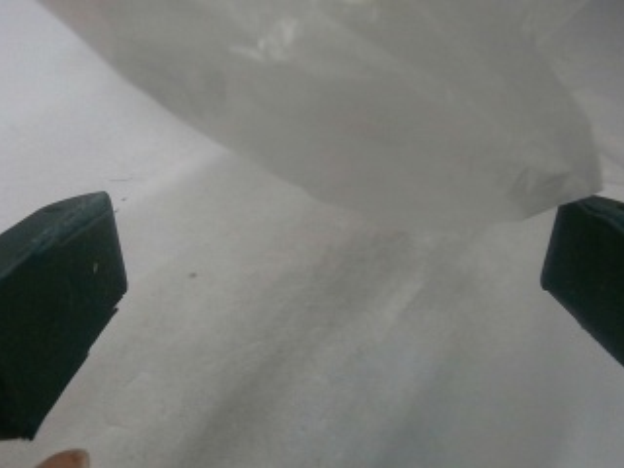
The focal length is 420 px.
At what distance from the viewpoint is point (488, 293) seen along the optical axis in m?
0.154

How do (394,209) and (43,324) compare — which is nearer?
(43,324)

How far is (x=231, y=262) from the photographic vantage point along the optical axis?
153mm

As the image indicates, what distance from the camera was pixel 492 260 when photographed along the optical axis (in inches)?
6.49

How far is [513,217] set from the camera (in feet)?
0.604

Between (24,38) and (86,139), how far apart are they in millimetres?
109

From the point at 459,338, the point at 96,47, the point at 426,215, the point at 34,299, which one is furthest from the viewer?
the point at 96,47

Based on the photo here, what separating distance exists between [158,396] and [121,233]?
65mm

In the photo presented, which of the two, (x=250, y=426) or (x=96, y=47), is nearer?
(x=250, y=426)

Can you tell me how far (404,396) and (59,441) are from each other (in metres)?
0.095

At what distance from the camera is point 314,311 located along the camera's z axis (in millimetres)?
143

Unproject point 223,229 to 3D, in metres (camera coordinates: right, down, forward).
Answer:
(-0.034, -0.002, 0.163)

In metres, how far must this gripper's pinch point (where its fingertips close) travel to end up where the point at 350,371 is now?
0.052

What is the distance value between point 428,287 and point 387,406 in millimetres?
48

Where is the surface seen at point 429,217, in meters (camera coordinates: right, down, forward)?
(0.050, -0.007, 0.179)

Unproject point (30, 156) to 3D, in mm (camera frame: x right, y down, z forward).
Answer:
(-120, -33, 179)

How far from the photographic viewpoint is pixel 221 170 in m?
0.184

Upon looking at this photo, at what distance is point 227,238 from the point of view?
16.0 cm

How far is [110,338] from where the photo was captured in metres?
0.130

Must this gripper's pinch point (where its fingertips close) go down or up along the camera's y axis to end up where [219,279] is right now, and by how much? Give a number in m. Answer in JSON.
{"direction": "down", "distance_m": 0.020}

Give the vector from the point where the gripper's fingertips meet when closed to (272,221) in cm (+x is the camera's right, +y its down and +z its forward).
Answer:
(-2.1, 0.0, 6.0)

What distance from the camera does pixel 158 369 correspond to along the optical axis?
12.5 centimetres

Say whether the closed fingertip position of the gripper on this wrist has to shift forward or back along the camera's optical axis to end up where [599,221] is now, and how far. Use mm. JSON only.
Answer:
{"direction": "back", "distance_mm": 37}

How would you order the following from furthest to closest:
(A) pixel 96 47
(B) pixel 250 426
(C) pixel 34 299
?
(A) pixel 96 47, (B) pixel 250 426, (C) pixel 34 299

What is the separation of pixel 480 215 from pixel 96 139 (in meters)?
0.174

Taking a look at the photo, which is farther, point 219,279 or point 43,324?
point 219,279

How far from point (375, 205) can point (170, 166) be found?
3.54 inches
